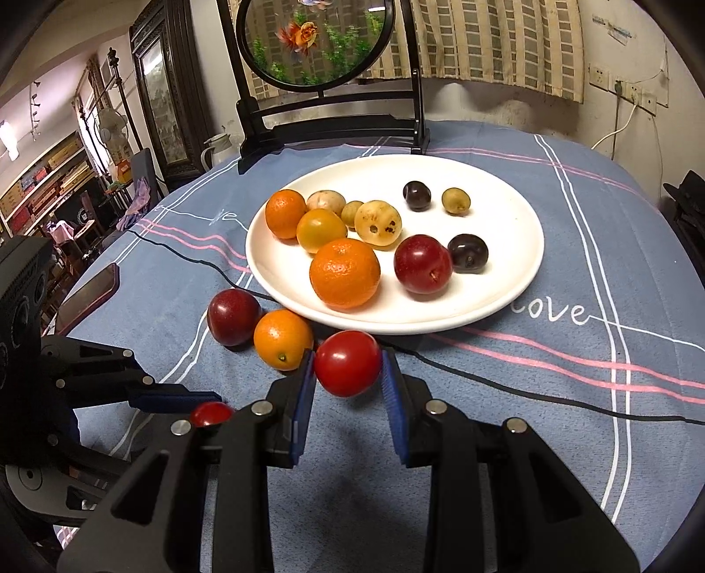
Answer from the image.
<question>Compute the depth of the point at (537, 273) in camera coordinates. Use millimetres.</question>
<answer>~178 millimetres</answer>
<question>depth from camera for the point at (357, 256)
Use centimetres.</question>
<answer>~16.4 centimetres</answer>
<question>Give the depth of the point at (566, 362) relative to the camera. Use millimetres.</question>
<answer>~124 millimetres</answer>
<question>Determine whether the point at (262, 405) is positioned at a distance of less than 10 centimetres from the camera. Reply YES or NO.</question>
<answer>YES</answer>
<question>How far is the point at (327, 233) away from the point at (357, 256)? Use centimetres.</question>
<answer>~5.5 centimetres</answer>
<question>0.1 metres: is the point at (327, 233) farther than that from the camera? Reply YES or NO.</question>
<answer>YES</answer>
